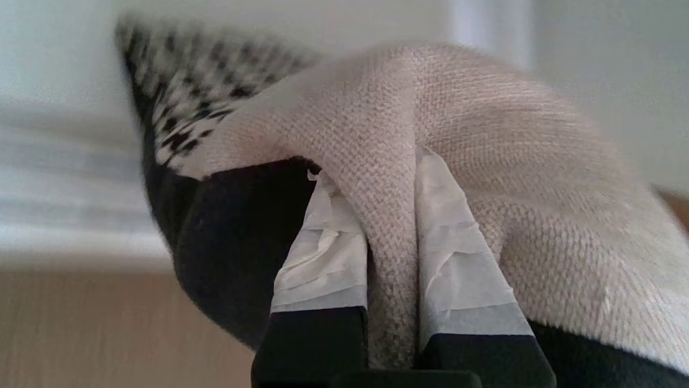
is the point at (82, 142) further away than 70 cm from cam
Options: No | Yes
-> No
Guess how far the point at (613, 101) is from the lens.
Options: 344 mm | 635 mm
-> 635 mm
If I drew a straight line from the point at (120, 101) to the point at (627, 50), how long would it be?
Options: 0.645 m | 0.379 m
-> 0.645 m
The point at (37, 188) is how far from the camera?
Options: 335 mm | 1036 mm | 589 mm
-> 335 mm
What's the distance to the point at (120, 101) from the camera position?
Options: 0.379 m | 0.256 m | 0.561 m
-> 0.379 m
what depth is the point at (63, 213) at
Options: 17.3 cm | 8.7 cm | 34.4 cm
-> 34.4 cm
